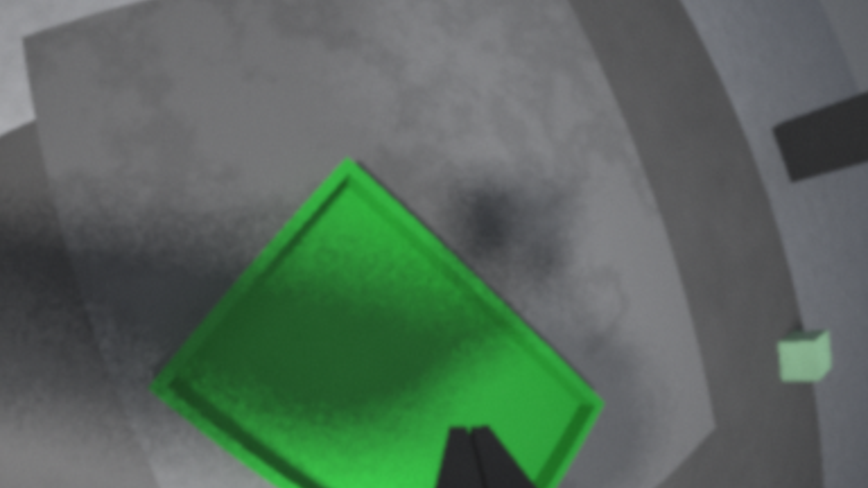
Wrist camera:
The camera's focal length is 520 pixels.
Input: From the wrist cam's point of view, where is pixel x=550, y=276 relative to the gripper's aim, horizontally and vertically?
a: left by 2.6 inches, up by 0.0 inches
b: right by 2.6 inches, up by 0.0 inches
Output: b
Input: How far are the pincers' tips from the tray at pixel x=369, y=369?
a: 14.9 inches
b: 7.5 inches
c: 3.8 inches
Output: c
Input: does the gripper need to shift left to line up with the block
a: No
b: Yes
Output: a
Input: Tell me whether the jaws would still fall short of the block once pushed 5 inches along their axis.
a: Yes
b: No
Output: a
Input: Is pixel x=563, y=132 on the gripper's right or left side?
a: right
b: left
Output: a
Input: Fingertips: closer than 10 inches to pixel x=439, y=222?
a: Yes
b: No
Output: a
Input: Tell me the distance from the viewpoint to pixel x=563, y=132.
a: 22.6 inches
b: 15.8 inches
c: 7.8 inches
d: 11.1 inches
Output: d
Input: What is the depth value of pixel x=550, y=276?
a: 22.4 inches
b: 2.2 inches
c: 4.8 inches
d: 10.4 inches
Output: d
